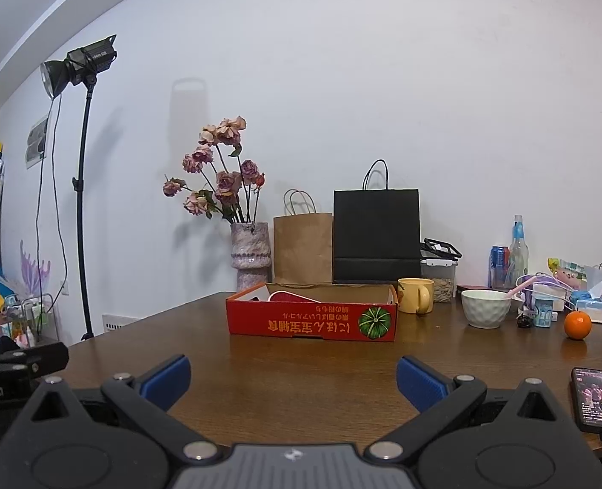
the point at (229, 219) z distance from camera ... 100.7 centimeters
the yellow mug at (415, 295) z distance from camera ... 72.2 centimeters
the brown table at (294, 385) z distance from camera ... 37.9 centimeters
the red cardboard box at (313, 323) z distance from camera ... 56.0 centimeters
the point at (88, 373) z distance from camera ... 38.1 centimeters
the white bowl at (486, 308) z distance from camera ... 55.2 centimeters
